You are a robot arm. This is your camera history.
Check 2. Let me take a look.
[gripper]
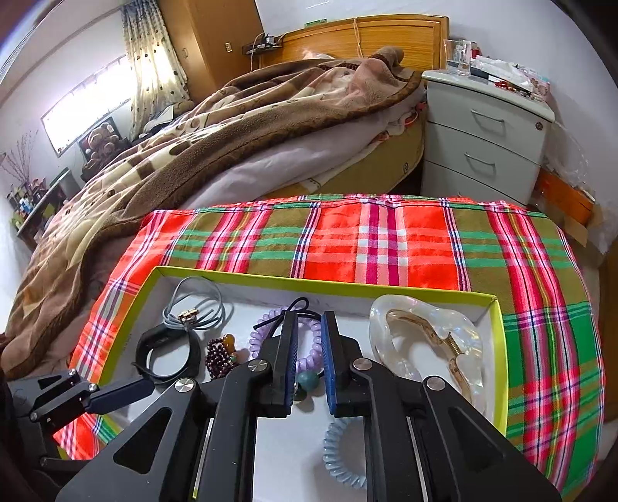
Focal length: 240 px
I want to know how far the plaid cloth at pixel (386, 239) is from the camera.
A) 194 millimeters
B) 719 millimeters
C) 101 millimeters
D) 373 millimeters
A
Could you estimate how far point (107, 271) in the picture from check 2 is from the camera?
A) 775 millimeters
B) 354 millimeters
B
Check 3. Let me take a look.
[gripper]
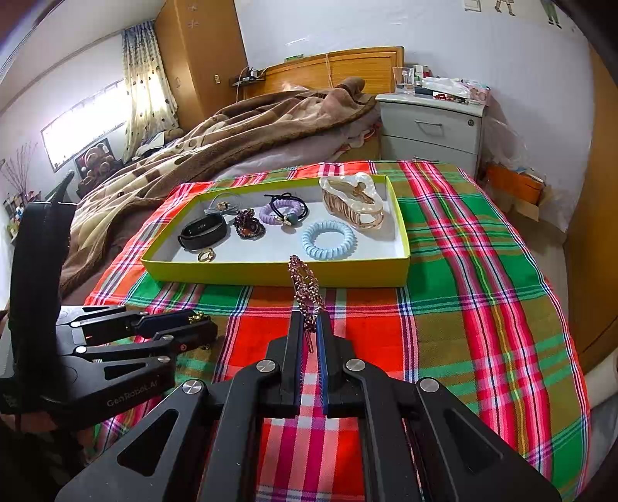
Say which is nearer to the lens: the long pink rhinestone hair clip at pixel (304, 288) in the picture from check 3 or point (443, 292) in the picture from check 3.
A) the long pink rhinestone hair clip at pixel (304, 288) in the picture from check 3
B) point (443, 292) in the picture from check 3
A
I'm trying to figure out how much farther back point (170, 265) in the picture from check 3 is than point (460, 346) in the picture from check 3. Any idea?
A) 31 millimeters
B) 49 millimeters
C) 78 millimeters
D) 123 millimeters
C
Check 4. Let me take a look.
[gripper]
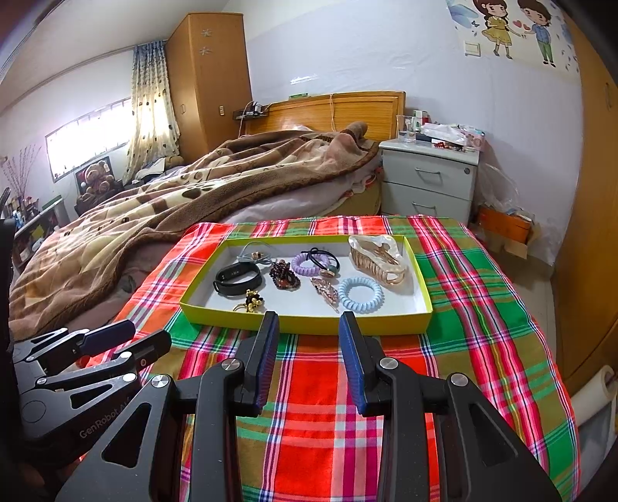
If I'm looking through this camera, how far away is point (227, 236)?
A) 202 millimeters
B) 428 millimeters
B
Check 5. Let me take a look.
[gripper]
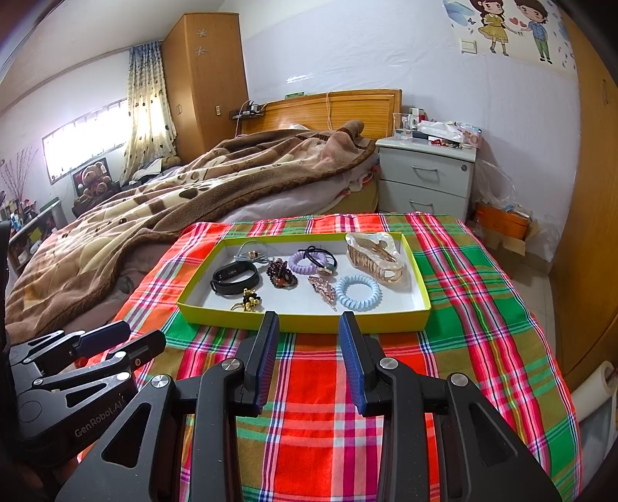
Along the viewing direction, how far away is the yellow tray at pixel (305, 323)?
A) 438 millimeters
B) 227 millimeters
B
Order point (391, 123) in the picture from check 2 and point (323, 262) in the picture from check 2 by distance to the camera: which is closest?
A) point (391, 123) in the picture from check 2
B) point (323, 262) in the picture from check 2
B
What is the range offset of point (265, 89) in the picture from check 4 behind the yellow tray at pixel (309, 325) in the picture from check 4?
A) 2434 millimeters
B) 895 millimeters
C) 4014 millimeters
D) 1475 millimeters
D
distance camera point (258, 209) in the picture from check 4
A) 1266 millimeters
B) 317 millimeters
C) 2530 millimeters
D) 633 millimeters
D
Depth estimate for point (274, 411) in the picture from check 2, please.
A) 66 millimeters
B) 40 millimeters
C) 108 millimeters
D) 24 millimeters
A
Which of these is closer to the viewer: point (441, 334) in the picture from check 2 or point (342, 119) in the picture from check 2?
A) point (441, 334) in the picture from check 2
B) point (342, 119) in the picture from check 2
A
